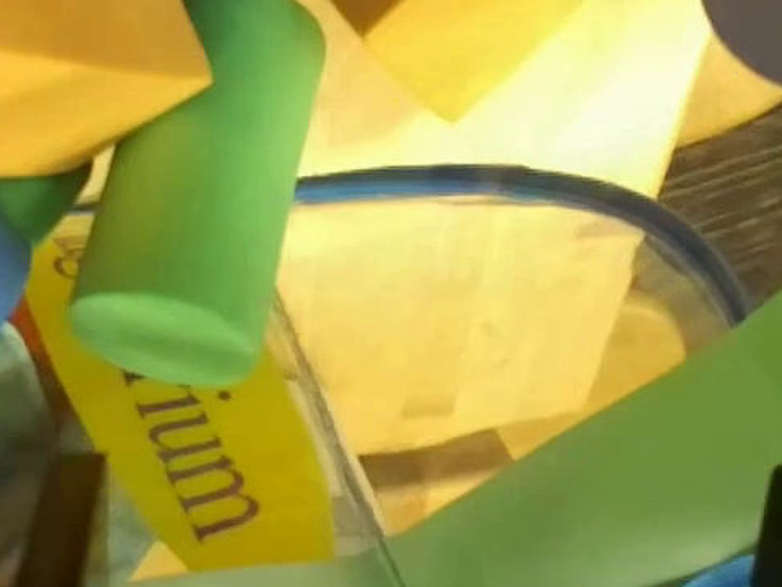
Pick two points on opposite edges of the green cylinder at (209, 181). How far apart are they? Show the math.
Physical size ~ 3.6 cm
Opposite edges: (113, 160), (291, 199)
Apparent size = sqrt((291 - 113)**2 + (199 - 160)**2) = 182 px
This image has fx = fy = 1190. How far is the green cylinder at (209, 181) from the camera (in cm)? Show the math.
Depth = focal length * physical size / apparent size = 1190 * 3.6 / 182 = 23.5 cm
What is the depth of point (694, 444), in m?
0.193
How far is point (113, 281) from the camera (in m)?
0.220
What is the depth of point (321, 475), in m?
0.247
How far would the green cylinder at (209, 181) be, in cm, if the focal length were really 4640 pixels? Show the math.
Depth = focal length * physical size / apparent size = 4640 * 3.6 / 182 = 91.8 cm
